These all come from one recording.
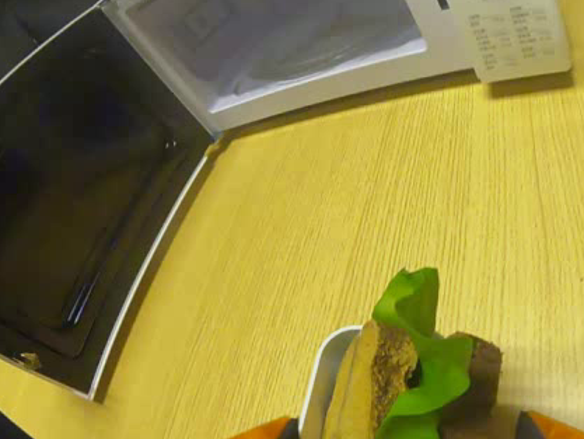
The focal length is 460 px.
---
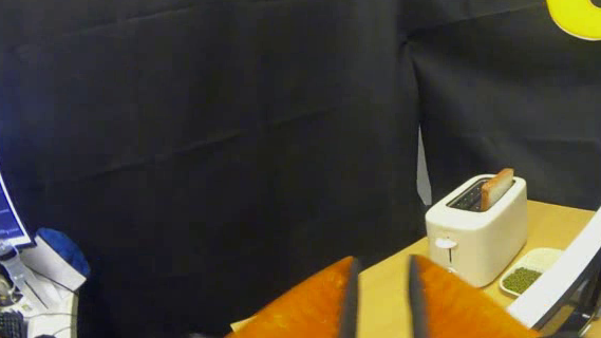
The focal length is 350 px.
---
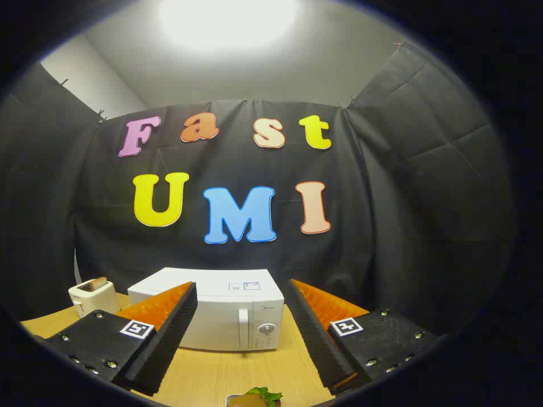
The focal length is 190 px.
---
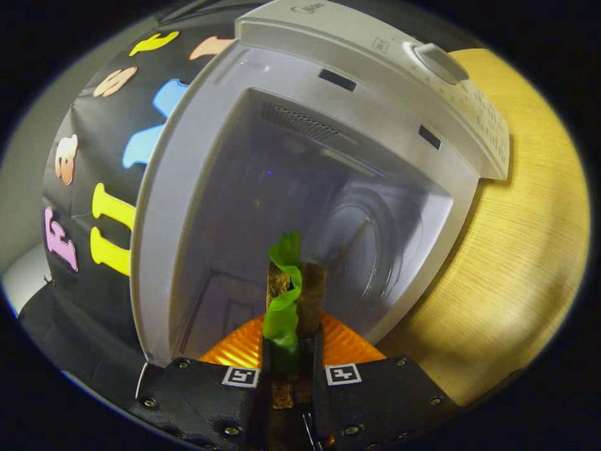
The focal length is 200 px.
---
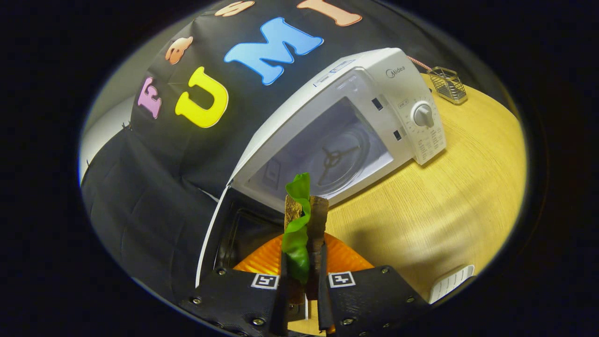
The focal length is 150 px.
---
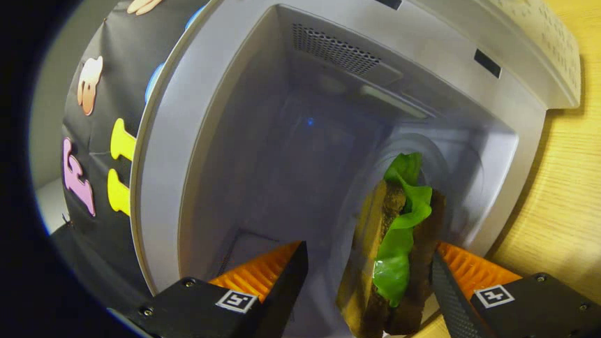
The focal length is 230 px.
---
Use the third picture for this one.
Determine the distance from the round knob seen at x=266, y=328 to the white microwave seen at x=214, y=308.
Just about 14.5cm.
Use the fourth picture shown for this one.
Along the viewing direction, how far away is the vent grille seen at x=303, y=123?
That's 13.2cm.
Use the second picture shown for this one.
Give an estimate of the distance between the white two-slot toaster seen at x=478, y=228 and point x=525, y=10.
I'd say 65.0cm.
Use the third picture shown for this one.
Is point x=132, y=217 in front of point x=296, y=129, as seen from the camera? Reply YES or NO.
YES
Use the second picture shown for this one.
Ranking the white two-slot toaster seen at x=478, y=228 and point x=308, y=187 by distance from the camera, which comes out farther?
Looks like point x=308, y=187.
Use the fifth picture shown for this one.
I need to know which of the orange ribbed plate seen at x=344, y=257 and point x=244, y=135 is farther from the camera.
My answer is point x=244, y=135.
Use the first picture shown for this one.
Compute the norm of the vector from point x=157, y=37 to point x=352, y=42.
Close to 21.0cm.
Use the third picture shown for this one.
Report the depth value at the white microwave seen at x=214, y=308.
Around 34.6cm.
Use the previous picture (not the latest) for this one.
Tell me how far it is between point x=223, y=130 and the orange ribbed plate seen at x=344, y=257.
~77.8cm
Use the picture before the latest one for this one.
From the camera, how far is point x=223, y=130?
It's 66.0cm away.
